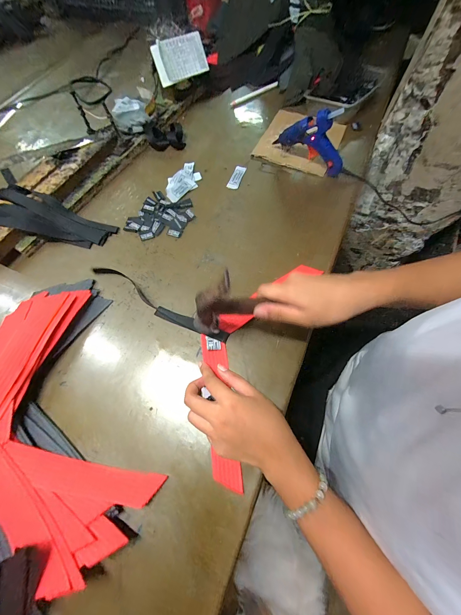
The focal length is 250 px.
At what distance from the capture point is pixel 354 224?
62.1cm

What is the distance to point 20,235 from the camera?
1.334 feet

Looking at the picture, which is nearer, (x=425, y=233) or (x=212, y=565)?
(x=212, y=565)

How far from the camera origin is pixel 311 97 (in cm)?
53.2

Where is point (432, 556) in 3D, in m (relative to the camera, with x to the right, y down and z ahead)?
(0.132, 0.162, 0.160)

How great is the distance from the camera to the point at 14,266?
1.360ft

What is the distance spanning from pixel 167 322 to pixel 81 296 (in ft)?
0.437

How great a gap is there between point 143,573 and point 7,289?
428 millimetres

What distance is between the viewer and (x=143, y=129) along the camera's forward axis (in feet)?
1.675

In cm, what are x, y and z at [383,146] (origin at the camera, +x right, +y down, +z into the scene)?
(31.9, -33.4, 51.1)

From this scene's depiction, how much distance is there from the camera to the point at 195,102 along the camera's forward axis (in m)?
0.576

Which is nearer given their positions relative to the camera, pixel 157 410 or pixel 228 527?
pixel 228 527

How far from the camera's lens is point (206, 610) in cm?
22.0

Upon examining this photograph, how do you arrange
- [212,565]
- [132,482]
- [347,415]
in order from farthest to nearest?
[347,415] > [132,482] > [212,565]

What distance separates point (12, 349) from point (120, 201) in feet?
0.993

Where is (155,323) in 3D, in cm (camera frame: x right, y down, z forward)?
(-11.1, 2.4, 36.3)

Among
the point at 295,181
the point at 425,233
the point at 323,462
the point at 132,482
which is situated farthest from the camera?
the point at 425,233

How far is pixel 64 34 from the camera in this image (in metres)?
0.873

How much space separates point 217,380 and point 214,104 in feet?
2.104

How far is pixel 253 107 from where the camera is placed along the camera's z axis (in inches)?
23.25

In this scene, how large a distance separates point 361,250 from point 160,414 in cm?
64.5

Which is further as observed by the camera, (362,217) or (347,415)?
(362,217)

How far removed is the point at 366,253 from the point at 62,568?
0.795m
